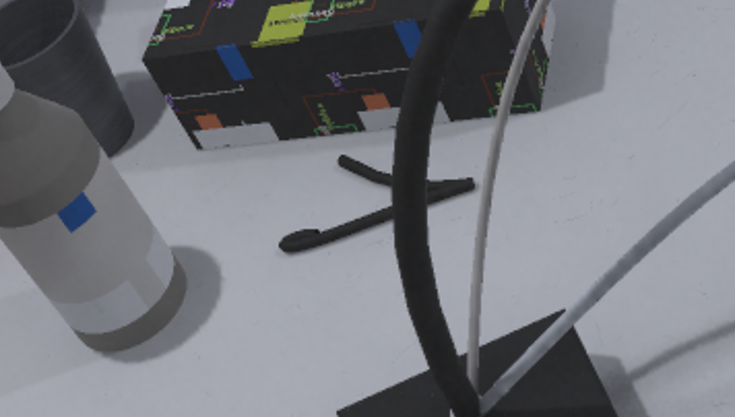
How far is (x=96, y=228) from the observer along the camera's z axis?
66.7 cm

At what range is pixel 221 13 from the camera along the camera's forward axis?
75.3cm

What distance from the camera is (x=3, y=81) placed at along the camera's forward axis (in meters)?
0.629

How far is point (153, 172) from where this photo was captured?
2.621 ft
